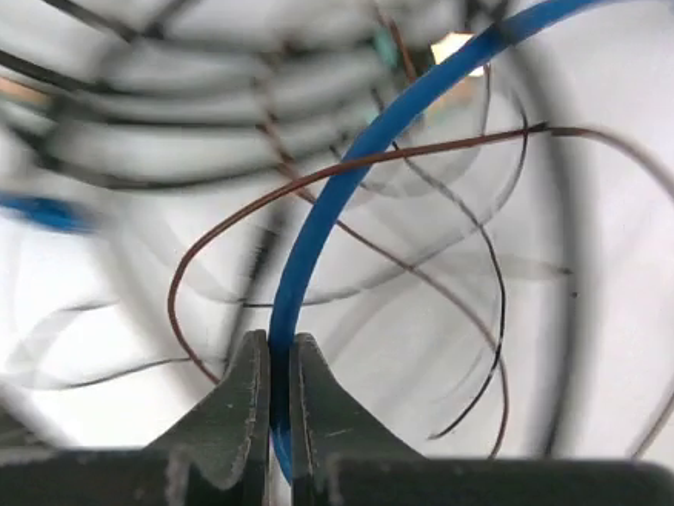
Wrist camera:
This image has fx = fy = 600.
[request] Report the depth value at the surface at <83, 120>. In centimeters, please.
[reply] 27.3cm
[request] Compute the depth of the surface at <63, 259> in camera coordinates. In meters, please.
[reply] 0.275m
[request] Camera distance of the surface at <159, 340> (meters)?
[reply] 0.272m
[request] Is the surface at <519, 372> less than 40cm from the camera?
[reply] yep
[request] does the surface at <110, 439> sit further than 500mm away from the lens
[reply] nope
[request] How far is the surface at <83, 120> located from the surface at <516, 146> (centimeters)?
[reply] 19.5cm
